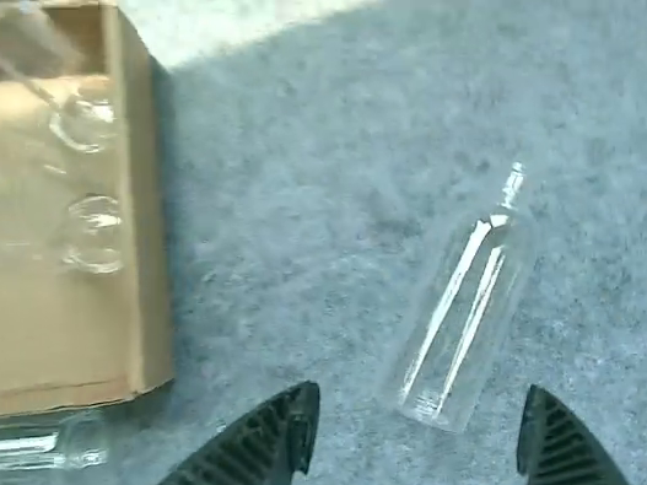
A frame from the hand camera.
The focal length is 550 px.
- How long do you think the bottle at (436, 380) is?
- 12.4cm.
- Width of the bottle at (436, 380) please.
- 4.0cm.
- Camera-to-bottle at (436, 380) range?
- 24.9cm.
- Camera-to-cardboard box range?
- 25.0cm.
